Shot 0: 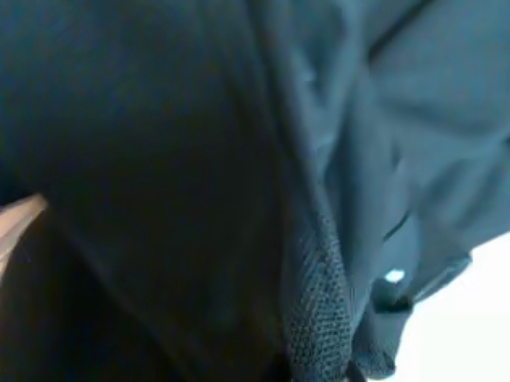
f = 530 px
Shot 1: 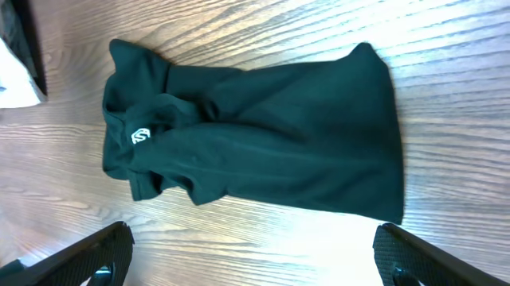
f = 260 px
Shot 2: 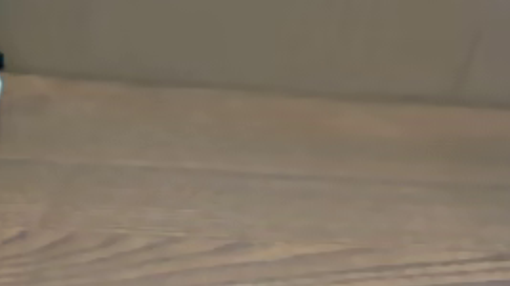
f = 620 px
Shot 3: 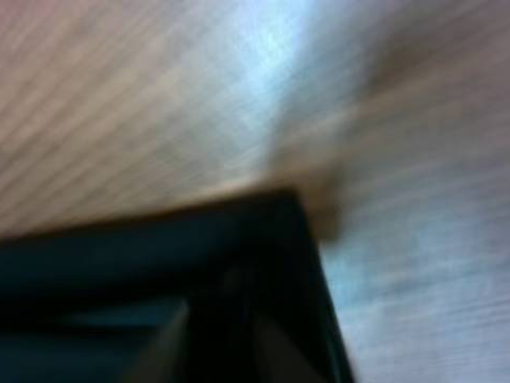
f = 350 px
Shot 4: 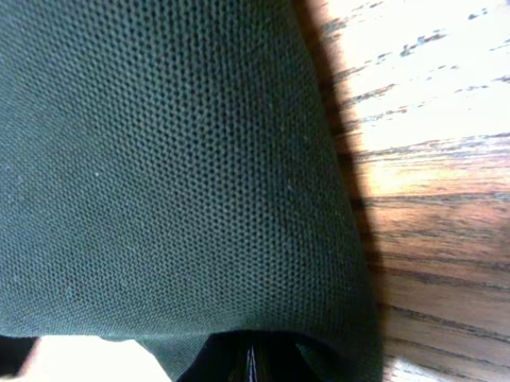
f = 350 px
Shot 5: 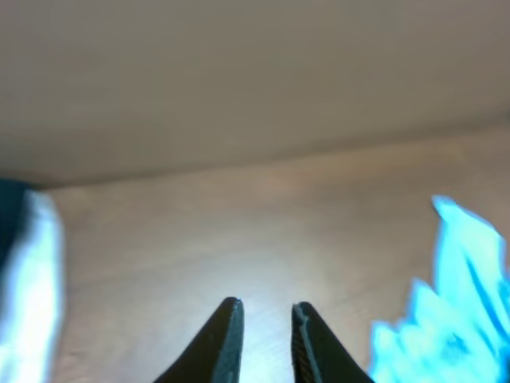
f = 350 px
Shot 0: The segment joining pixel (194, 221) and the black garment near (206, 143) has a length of 31mm.
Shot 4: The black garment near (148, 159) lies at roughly 64mm from the camera.
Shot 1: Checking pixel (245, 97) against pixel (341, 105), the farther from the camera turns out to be pixel (245, 97).
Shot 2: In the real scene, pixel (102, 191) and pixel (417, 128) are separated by 328mm, point to point.
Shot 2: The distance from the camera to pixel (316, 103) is 642mm.
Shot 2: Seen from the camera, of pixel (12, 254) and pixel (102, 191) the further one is pixel (102, 191).
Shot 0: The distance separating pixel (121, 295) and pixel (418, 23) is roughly 184mm.
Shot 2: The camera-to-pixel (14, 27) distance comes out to 566mm.
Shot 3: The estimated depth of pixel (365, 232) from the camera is 136mm.
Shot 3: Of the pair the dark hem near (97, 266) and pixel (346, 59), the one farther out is the dark hem near (97, 266).
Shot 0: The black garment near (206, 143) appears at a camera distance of 210mm.
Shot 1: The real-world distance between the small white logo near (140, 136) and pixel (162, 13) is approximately 152mm.
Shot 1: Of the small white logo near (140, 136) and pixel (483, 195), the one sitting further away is the small white logo near (140, 136).
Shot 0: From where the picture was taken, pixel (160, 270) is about 218mm away.
